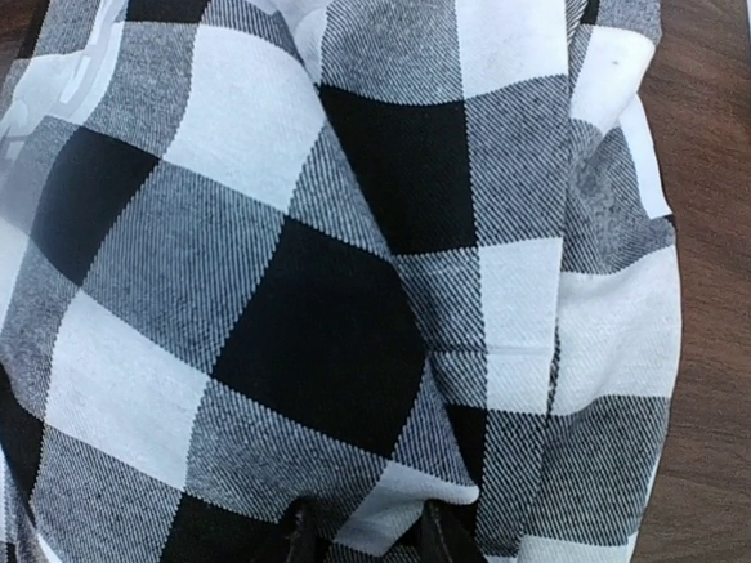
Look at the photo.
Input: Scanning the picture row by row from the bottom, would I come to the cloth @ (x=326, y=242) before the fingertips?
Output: No.
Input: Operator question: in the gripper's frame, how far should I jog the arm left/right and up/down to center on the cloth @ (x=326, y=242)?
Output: It's 0.3 in left and 2.4 in up.
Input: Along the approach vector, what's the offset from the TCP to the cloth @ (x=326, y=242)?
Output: I'd say 0.7 in.
